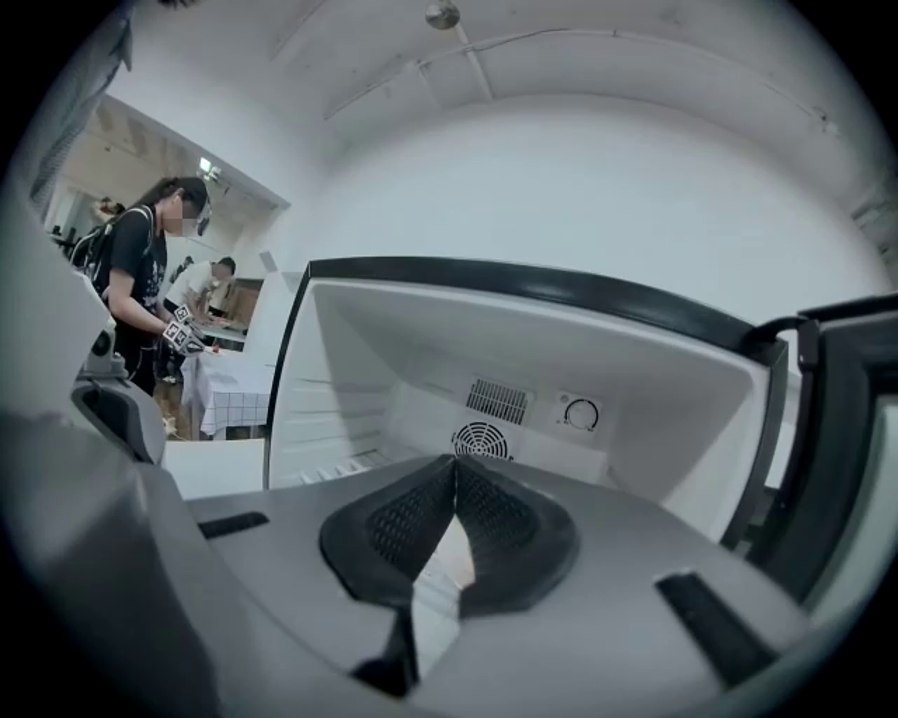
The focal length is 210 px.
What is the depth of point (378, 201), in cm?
115.9
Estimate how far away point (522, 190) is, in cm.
74.5
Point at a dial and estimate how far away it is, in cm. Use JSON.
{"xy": [581, 414], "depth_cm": 26.0}
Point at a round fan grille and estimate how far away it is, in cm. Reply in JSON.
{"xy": [483, 441], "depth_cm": 30.4}
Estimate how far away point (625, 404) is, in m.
0.23
